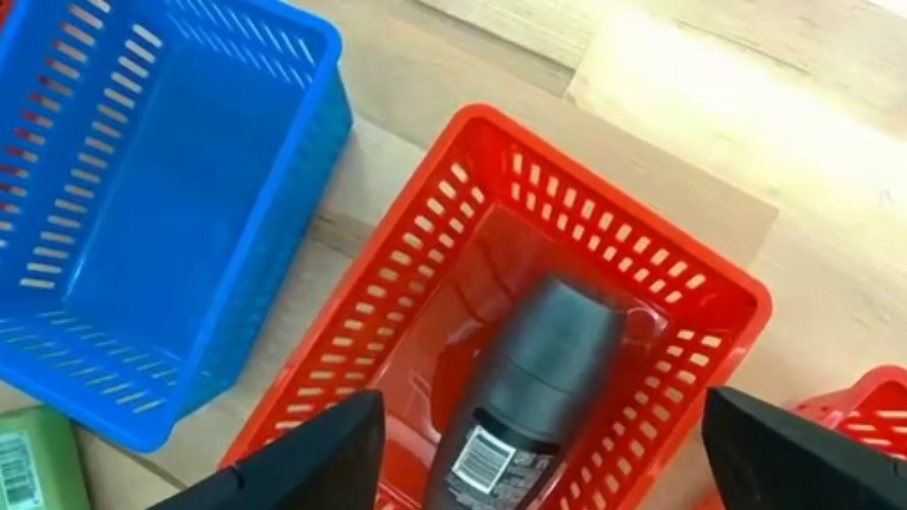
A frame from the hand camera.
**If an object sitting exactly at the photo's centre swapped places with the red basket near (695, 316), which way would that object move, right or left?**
right

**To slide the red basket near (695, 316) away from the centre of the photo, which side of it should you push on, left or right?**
left

